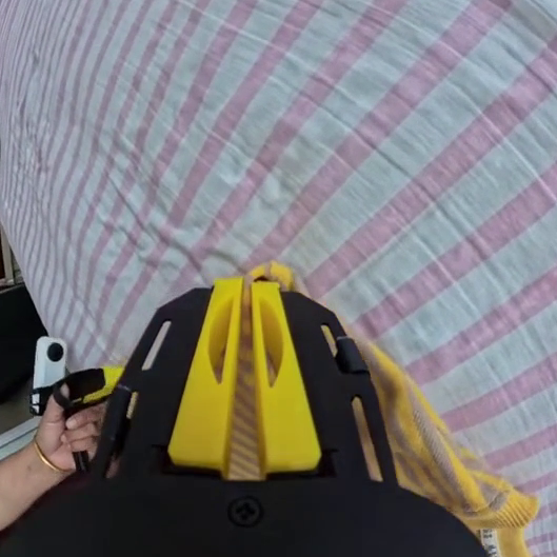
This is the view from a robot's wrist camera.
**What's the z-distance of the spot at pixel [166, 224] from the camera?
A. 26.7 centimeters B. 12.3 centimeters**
A

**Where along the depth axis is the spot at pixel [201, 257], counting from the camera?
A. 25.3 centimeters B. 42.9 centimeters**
A

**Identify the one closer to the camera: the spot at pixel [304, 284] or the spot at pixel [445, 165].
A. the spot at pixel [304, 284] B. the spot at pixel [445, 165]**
B

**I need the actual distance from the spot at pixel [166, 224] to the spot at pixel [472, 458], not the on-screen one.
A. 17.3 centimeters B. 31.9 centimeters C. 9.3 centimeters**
B

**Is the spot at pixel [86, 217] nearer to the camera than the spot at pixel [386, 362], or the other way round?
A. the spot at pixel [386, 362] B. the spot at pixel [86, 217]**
A

